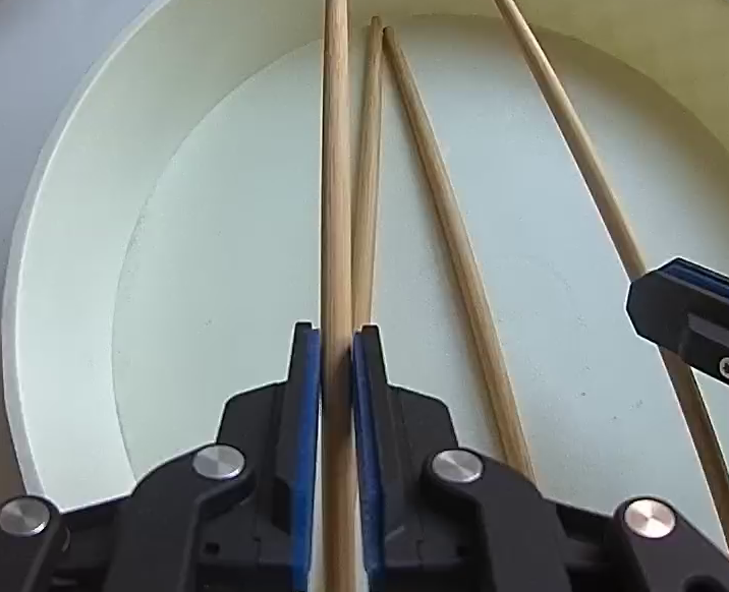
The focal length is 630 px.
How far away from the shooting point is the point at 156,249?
0.200 metres

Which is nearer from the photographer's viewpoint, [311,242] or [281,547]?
[281,547]

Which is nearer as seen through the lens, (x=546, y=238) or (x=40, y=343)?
(x=40, y=343)

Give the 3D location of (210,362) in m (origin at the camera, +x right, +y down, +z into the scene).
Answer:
(-0.048, 0.022, 0.192)

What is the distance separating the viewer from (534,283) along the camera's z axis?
0.210m

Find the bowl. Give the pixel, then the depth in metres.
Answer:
[93,157], 0.164 metres

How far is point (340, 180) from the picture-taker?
142 millimetres

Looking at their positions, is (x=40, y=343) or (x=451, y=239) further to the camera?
(x=451, y=239)

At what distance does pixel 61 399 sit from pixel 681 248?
0.217 m

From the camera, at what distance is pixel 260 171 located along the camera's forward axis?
21.2 centimetres

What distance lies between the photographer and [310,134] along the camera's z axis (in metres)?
0.218

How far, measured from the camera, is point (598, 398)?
0.200 metres

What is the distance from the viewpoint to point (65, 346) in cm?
15.8

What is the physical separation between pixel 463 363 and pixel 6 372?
0.134 metres

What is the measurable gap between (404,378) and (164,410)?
7.5 centimetres

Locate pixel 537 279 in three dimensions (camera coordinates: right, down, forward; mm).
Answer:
(59, -5, 210)

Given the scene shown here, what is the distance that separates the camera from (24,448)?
0.409 feet

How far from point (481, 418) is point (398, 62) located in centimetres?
13.4
